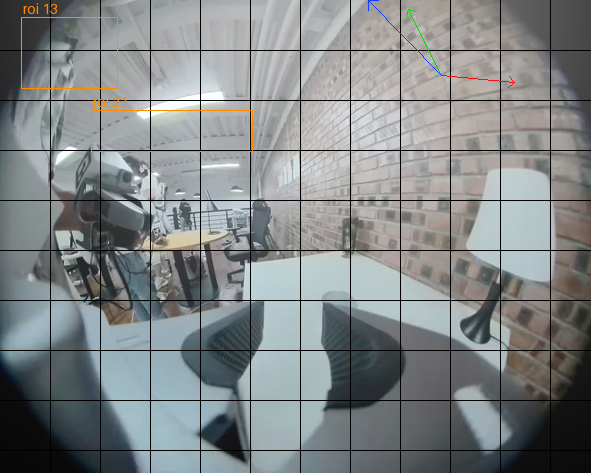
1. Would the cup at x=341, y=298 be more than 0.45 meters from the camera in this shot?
no
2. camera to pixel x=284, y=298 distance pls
0.41 meters
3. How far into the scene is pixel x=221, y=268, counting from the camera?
2.23 meters
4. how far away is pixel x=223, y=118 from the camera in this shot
2.28 meters
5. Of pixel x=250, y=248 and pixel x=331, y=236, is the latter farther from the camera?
no
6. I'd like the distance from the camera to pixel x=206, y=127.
2.44 meters
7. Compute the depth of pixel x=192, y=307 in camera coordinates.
1.23 meters
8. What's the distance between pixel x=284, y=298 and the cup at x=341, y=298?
0.19 meters
